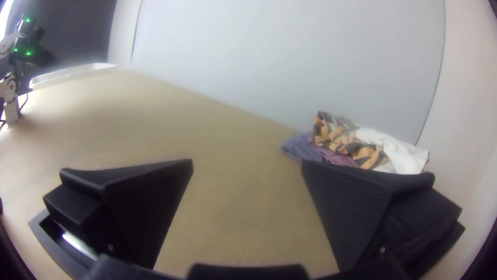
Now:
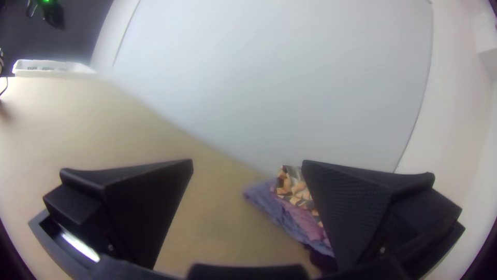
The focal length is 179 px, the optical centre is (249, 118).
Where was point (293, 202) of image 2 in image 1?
[332, 148]
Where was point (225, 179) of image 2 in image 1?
[262, 136]
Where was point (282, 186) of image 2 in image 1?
[320, 134]
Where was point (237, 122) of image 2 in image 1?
[265, 84]
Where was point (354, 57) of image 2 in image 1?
[370, 8]
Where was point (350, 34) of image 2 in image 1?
out of view
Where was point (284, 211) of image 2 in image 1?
[324, 160]
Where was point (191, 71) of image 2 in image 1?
[211, 43]
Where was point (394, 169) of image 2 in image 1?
[425, 120]
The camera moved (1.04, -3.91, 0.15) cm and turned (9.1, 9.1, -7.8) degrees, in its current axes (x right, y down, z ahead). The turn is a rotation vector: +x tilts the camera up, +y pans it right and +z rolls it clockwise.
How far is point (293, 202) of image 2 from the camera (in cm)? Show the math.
Same point in image 1: (332, 148)
Lens distortion: too large to triangulate
Depth ≈ 30.8 cm
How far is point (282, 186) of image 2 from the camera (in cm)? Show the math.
Same point in image 1: (320, 134)
Lens distortion: too large to triangulate
Depth ≈ 35.4 cm
